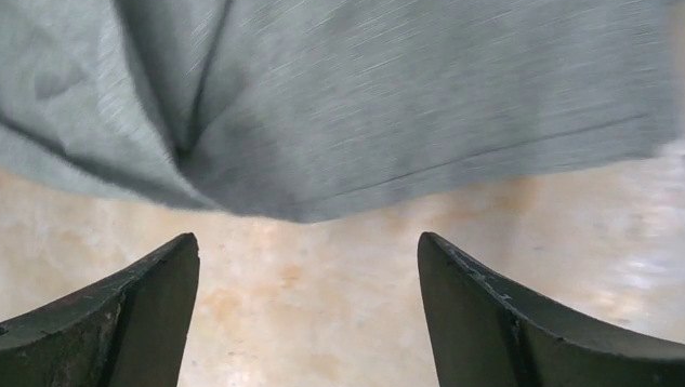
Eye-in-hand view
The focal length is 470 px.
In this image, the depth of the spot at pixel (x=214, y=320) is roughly 0.256m.
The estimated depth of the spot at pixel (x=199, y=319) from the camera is 0.260m.
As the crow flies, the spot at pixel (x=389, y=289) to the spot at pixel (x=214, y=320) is 0.104m.
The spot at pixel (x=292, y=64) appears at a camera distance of 0.210m.
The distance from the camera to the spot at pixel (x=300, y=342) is 0.238m.
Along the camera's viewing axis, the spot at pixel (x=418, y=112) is 0.195m out.
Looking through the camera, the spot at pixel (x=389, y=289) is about 0.215m away.
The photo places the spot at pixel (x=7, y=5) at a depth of 0.270m.
